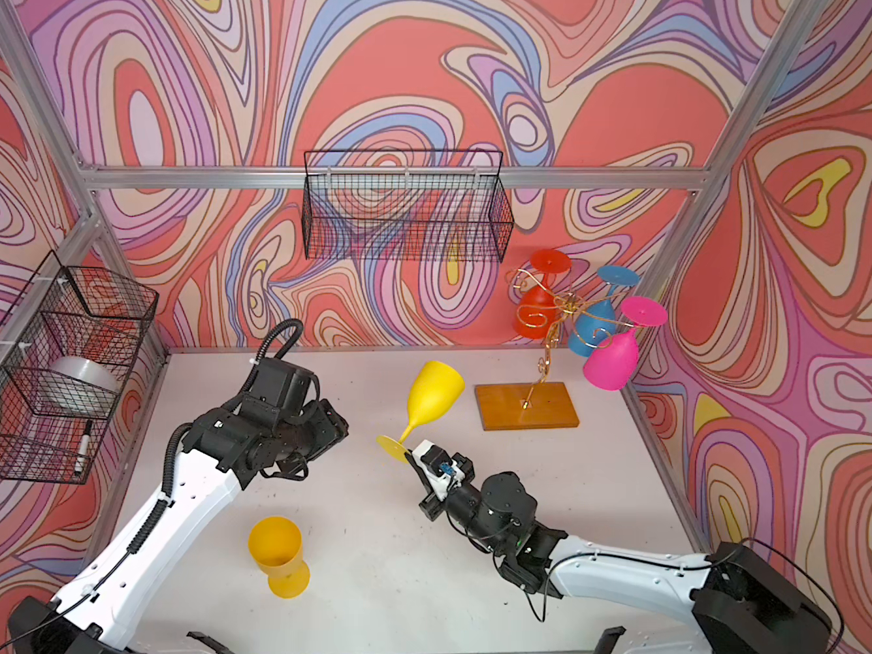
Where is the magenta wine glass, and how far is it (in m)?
(612, 362), 0.890 m
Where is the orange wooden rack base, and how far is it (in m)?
(530, 405), 1.105 m
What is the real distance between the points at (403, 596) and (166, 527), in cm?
52.4
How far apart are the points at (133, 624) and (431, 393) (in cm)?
55.3
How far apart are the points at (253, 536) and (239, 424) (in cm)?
30.3
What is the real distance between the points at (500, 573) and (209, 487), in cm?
40.1
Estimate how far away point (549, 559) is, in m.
0.608
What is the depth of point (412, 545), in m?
0.907
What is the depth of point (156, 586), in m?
0.448
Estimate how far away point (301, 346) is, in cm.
126.8
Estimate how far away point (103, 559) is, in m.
0.426
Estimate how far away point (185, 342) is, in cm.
125.9
